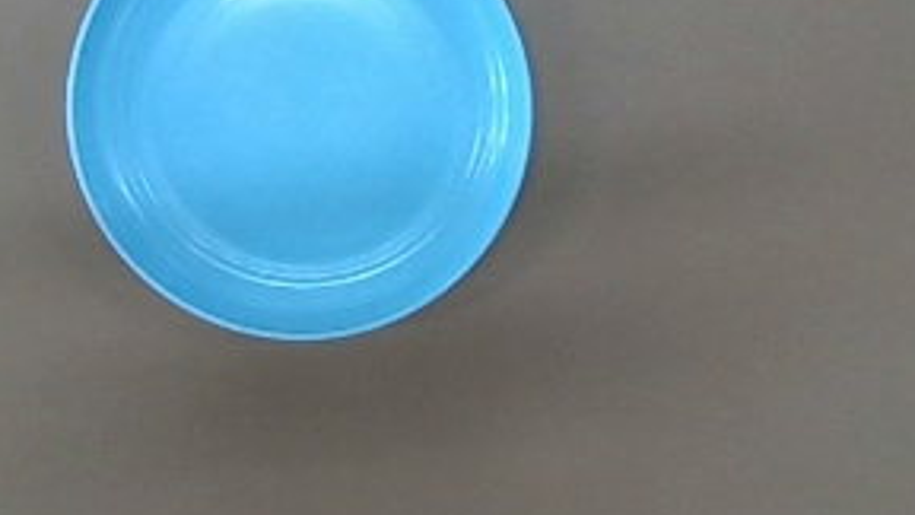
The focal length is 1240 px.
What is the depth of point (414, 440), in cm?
57.1
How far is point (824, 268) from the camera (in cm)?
56.0
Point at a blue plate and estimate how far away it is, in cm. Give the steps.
Location: (297, 77)
Endpoints: (68, 109), (528, 109)
Size in the image = 528 - 68 = 460 px
Physical size ≈ 19.5 cm
Depth = focal length × physical size / size in the image = 1240 × 19.5 / 460 = 52.6 cm
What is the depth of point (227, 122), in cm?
54.0
